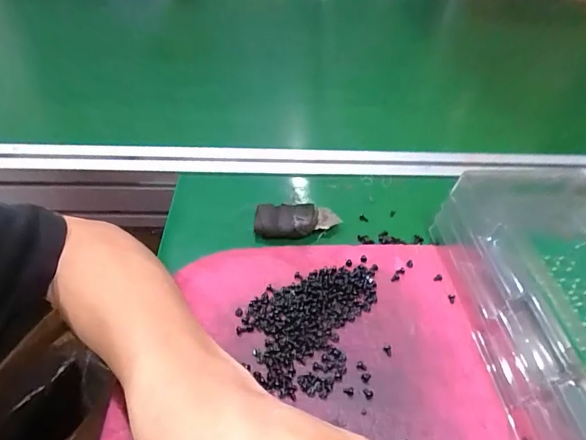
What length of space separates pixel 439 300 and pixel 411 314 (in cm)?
2.6

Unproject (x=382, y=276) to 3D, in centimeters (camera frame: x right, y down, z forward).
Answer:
(6.9, 4.4, 31.4)

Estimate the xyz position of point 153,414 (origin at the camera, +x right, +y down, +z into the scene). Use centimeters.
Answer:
(-5.5, 7.6, 15.9)

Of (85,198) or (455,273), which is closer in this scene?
(455,273)

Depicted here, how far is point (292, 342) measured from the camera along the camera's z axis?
270 mm

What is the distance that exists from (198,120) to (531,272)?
917mm

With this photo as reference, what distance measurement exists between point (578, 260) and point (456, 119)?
101.7 centimetres

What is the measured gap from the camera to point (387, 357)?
0.271 m

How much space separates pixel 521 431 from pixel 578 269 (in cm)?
11.6

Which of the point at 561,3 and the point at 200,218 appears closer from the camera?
the point at 200,218

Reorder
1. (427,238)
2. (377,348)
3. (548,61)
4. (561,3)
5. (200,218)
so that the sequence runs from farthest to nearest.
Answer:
(548,61), (561,3), (200,218), (427,238), (377,348)

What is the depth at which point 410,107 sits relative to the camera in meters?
1.091

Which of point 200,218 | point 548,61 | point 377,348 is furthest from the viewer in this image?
point 548,61

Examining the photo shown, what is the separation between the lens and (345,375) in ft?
0.854

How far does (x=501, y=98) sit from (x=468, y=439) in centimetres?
113.5

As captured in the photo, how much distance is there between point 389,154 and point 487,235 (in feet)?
0.586

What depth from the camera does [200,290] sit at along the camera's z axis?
0.988ft

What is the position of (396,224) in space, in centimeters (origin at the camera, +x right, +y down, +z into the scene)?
(9.2, 0.4, 36.5)

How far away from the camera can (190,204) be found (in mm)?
433

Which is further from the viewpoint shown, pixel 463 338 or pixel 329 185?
pixel 329 185

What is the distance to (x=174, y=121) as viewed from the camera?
3.834 ft

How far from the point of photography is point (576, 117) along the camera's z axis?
1218 millimetres

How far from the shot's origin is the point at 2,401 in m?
0.811
